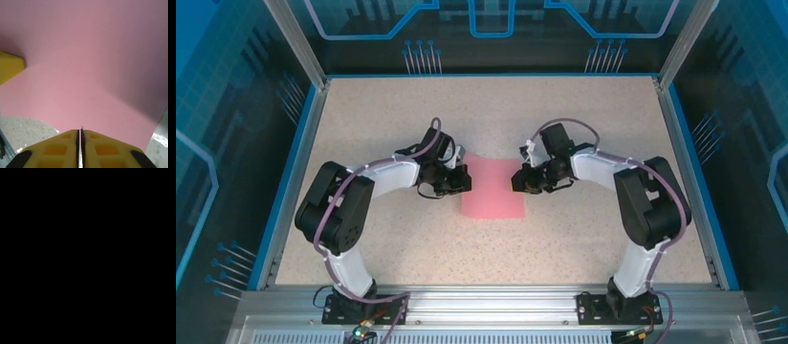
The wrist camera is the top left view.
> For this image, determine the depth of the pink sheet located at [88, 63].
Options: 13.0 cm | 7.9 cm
13.0 cm
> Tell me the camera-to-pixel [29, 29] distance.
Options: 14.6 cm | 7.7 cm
14.6 cm
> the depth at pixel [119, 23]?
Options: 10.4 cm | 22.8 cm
10.4 cm
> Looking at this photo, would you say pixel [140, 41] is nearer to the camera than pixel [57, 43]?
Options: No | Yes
Yes
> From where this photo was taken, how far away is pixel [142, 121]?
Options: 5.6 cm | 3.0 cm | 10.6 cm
10.6 cm
